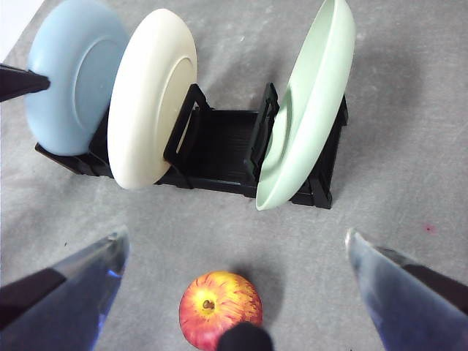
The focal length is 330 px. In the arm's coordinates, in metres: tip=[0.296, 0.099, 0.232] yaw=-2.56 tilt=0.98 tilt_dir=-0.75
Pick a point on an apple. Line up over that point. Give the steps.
Apple: at (220, 300)
Where the gripper would land: (315, 321)
Offset right in the picture ≈ -0.071 m
Offset up in the picture ≈ 0.011 m
Picture right, in the arm's axes = (cos(yaw), sin(yaw)) = (cos(-2.56), sin(-2.56)) = (-0.836, -0.549)
Picture up, in the arm's axes = (-sin(yaw), cos(yaw)) = (0.549, -0.836)
Move = offset right × picture right + offset up × picture up = -0.071 × (-0.836, -0.549) + 0.011 × (0.549, -0.836) = (0.065, 0.030) m
Target = tip + move = (0.296, 0.099) + (0.065, 0.030) = (0.361, 0.129) m
Length of the move = √(0.065² + 0.030²) = 0.072 m
Lined up already (within 0.02 m)? 0.072 ≥ 0.02, so no
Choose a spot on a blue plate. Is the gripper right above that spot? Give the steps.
Blue plate: at (82, 39)
Where the gripper would land: (315, 321)
Offset right in the picture ≈ -0.199 m
Offset up in the picture ≈ 0.271 m
Picture right, in the arm's axes = (cos(yaw), sin(yaw)) = (cos(-2.56), sin(-2.56)) = (-0.836, -0.549)
Picture up, in the arm's axes = (-sin(yaw), cos(yaw)) = (0.549, -0.836)
Move = offset right × picture right + offset up × picture up = -0.199 × (-0.836, -0.549) + 0.271 × (0.549, -0.836) = (0.315, -0.117) m
Target = tip + move = (0.296, 0.099) + (0.315, -0.117) = (0.611, -0.018) m
Length of the move = √(0.315² + (-0.117)²) = 0.336 m
Lined up (within 0.02 m)? 0.336 ≥ 0.02, so no
